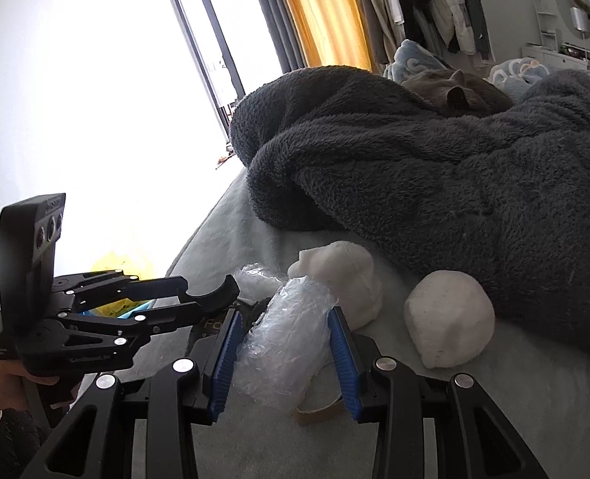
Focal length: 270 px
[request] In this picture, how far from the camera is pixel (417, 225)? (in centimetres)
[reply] Approx. 19.2 centimetres
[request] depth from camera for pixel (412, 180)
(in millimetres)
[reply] Approx. 200 millimetres
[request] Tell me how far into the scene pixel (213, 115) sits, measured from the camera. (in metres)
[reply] Approx. 2.085 metres
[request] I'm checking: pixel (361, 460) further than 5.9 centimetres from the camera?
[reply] Yes
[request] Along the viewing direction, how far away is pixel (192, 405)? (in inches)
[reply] Approx. 2.4 inches
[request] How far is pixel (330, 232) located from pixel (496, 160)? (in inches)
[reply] Approx. 7.8 inches
